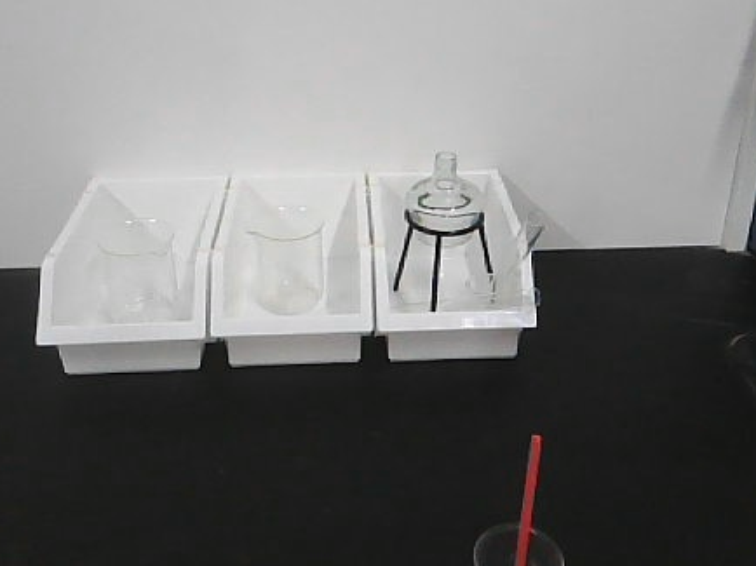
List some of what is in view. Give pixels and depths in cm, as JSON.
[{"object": "round glass flask", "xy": [446, 211], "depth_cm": 89.9}]
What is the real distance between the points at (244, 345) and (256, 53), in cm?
31.9
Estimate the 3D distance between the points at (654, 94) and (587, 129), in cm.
8.6
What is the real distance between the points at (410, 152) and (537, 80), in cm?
16.6
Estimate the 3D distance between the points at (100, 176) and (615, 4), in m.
0.612
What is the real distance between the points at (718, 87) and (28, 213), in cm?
81.9
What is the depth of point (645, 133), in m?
1.004
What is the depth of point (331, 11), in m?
0.924
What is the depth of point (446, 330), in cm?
82.4
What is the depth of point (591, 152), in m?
1.005
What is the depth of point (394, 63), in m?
0.953
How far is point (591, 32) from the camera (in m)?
0.948
